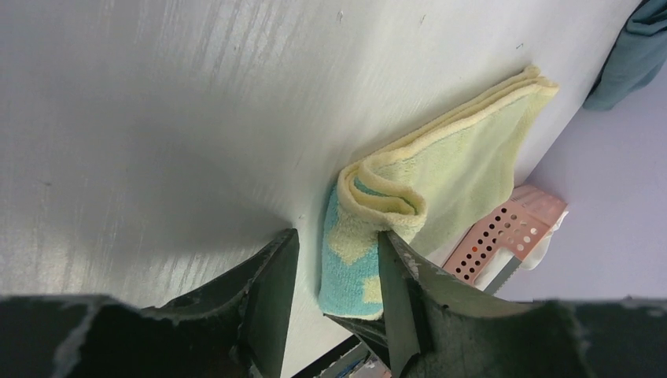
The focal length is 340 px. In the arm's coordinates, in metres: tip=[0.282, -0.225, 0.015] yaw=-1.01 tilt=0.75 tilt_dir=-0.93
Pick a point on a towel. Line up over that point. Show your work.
Towel: at (413, 175)
Where the gripper would land: (334, 232)
Error right in the image ≈ 0.056 m
Error up in the image ≈ -0.003 m
Image right, in the arm's axes = (cos(yaw), sin(yaw)) = (cos(-1.01), sin(-1.01)) = (0.532, -0.847)
Image up, in the arm's axes = (-sin(yaw), cos(yaw)) = (0.847, 0.532)
Move = error right * image right + error up * image up = 0.056 * (0.532, -0.847) + (-0.003) * (0.847, 0.532) = (0.027, -0.049) m
Target = tip + move = (0.282, -0.225) + (0.027, -0.049) = (0.309, -0.274) m
Length of the move = sqrt(0.027^2 + (-0.049)^2) = 0.056 m
Already lined up (within 0.02 m)? 0.056 >= 0.02, so no
